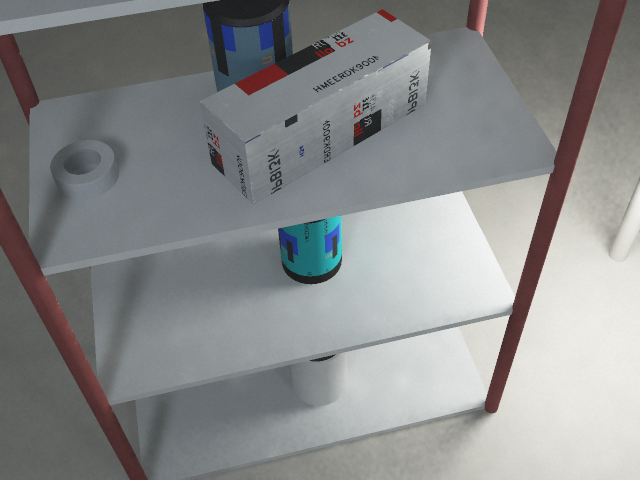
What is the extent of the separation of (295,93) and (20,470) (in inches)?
25.61

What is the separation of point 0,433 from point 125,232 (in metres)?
0.528

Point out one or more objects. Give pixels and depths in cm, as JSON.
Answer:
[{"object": "can", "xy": [246, 37], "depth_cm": 63.5}]

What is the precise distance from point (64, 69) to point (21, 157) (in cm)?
24.9

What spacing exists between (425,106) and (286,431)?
0.481 m

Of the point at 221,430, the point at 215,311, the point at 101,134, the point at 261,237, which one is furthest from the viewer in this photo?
the point at 221,430

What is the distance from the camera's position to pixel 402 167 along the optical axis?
66.6 cm

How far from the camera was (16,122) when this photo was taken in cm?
140.3

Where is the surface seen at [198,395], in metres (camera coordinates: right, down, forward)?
(-0.163, 0.209, 1.021)

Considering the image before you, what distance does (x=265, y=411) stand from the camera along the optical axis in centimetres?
100.3

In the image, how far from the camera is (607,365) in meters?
1.042

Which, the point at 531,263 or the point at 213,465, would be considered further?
the point at 213,465

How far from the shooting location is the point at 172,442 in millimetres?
978

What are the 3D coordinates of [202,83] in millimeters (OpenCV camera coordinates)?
(-116, -154, 749)

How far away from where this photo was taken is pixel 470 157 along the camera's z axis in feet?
2.202

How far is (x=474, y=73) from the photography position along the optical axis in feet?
2.448

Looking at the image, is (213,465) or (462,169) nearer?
(462,169)

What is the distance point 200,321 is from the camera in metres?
0.833
